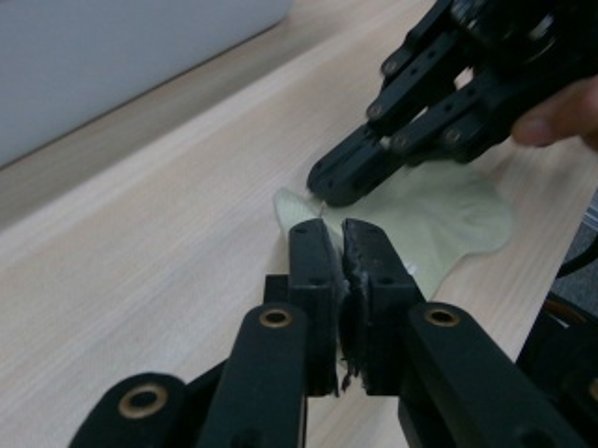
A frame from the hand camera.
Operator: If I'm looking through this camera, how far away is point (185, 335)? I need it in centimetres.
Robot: 16.6
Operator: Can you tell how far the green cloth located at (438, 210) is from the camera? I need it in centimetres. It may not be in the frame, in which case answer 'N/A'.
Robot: 22.8
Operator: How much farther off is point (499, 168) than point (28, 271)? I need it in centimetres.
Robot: 8.8
